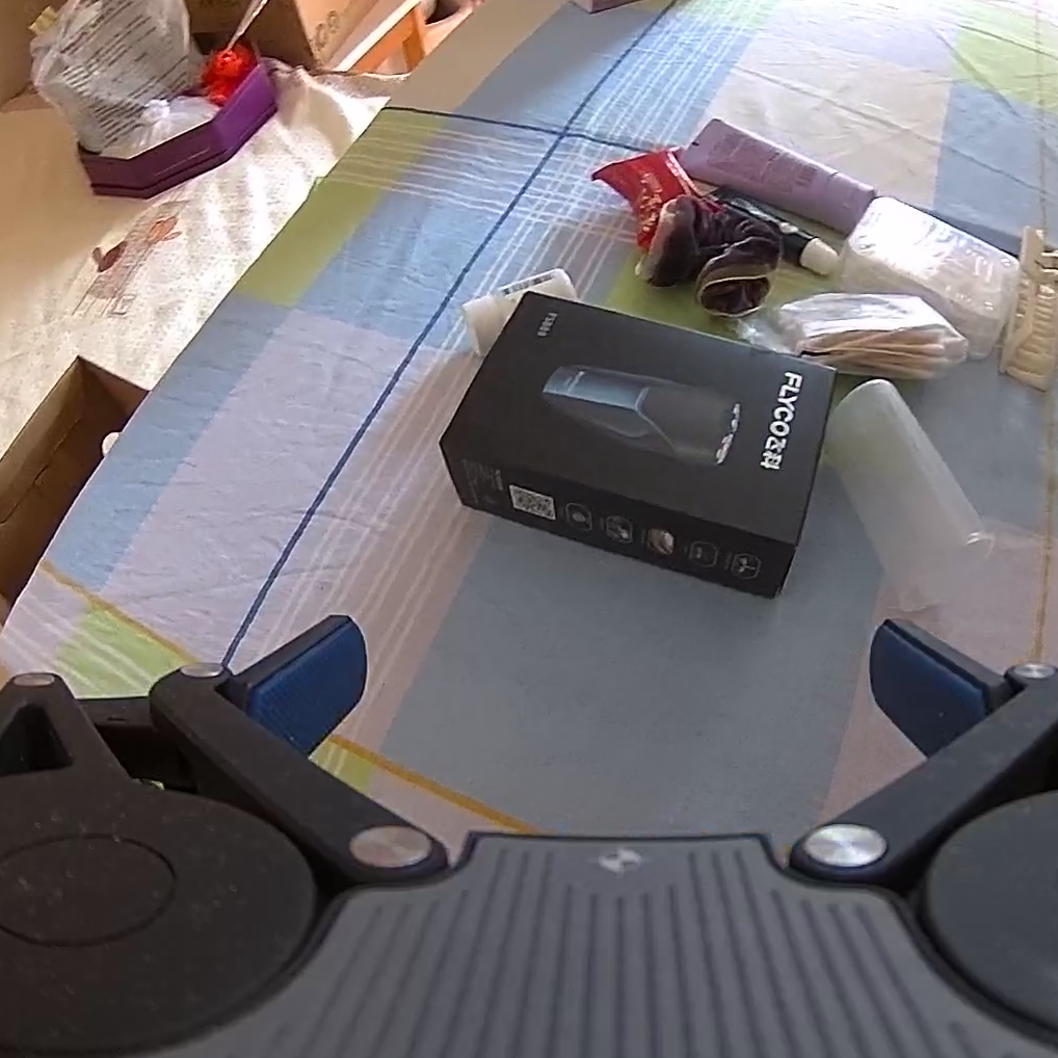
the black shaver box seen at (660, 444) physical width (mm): 86
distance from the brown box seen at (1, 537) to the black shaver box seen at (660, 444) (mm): 585
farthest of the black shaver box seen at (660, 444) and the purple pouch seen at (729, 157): purple pouch
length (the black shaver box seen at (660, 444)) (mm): 125
